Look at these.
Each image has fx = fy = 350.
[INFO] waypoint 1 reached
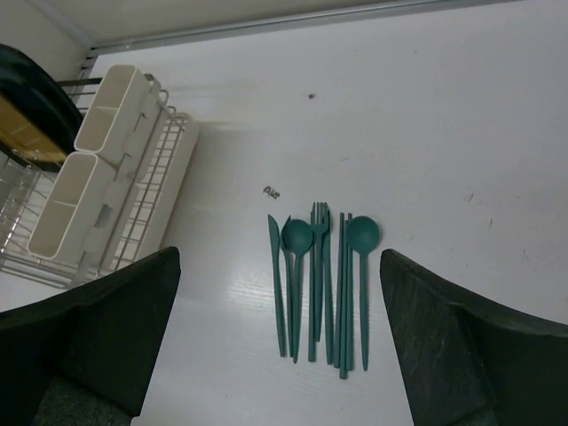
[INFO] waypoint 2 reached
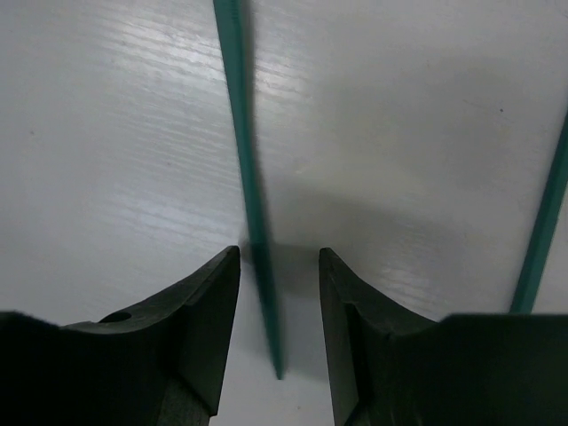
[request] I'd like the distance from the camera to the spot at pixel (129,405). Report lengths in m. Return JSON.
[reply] {"estimate_m": 0.057}
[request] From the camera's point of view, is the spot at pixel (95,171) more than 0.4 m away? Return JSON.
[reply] {"estimate": false}
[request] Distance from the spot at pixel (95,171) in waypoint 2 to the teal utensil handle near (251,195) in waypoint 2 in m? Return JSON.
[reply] {"estimate_m": 0.070}
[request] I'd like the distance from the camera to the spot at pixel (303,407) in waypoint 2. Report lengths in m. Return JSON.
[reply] {"estimate_m": 0.176}
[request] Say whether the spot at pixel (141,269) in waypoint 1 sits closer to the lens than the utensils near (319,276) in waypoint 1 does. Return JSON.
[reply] {"estimate": true}
